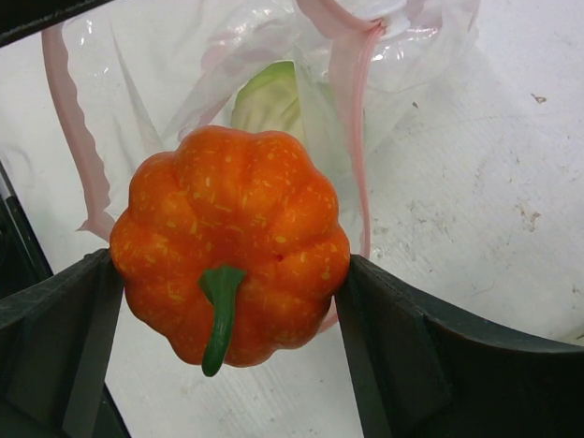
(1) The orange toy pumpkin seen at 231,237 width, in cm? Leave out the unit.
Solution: 7.0
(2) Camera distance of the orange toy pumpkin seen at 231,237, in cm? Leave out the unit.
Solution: 12.0
